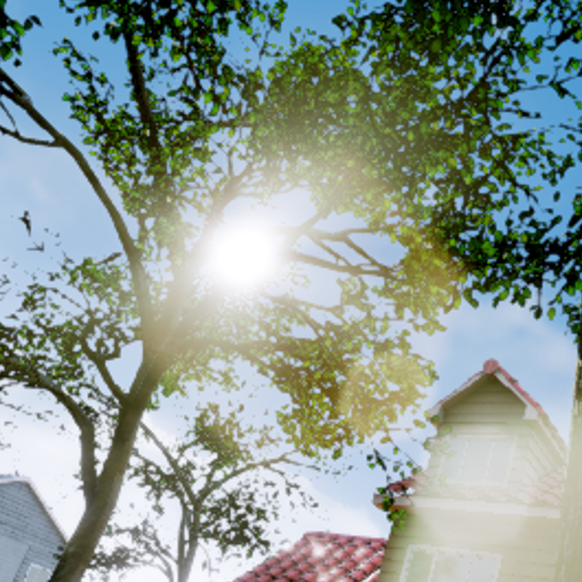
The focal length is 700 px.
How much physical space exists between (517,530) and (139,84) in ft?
41.3

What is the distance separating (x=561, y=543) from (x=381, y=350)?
34.0 ft

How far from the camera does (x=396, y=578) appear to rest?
12.6 m

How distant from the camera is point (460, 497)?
12.9 metres

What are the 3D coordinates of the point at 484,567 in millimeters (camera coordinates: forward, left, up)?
(11720, -3479, -4973)

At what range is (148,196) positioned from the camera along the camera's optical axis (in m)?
16.0

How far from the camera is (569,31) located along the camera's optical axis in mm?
10872

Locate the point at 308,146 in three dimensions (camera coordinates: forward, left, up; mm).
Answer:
(17252, -567, 3169)

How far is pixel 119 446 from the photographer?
17.0m

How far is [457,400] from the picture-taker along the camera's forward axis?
14.3 metres

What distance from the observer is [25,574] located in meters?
39.6

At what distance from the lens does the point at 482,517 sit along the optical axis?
12112 mm

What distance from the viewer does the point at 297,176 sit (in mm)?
19781

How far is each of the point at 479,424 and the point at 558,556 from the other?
36.8 feet

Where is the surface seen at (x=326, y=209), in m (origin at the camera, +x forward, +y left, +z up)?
(13.02, -0.72, 1.35)

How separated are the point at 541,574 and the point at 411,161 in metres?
7.35
